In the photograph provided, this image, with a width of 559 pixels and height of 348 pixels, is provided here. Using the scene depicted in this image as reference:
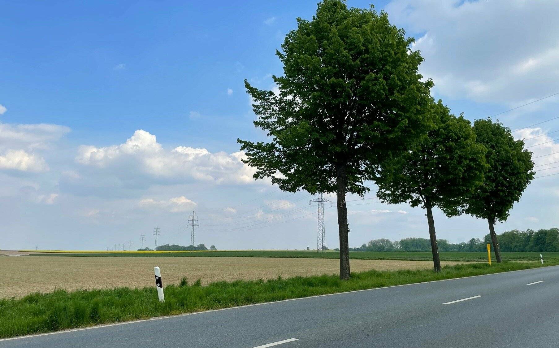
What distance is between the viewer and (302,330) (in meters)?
6.76

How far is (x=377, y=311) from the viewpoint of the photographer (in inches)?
338

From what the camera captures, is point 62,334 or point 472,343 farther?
point 62,334

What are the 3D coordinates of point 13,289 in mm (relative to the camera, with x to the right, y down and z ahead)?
(-12543, 5459, 18219)

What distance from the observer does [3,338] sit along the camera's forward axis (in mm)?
6750

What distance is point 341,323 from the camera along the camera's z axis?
7.32 meters

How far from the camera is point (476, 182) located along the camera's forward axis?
23.2 meters

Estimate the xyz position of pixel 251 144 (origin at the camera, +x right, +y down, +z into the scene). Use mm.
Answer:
(-1238, -1292, 16906)

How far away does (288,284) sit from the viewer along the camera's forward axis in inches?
529

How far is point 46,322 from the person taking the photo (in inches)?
298

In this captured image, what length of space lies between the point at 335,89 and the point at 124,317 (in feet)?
36.1

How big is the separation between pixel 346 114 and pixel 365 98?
4.54 ft

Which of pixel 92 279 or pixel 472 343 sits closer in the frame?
pixel 472 343

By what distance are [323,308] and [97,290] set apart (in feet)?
23.1

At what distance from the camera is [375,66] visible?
49.3 ft

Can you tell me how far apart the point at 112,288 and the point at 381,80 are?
42.1 feet

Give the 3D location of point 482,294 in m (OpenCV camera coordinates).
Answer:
(6.17, 3.67, 11.77)

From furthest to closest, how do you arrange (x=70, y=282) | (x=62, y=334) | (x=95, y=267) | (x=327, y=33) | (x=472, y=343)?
(x=95, y=267) > (x=70, y=282) > (x=327, y=33) > (x=62, y=334) > (x=472, y=343)

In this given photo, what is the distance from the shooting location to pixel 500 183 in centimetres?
3053

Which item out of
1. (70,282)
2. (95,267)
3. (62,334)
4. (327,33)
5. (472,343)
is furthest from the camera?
(95,267)

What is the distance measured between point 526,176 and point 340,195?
23563mm

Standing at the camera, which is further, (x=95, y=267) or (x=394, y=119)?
(x=95, y=267)

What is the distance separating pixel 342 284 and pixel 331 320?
258 inches
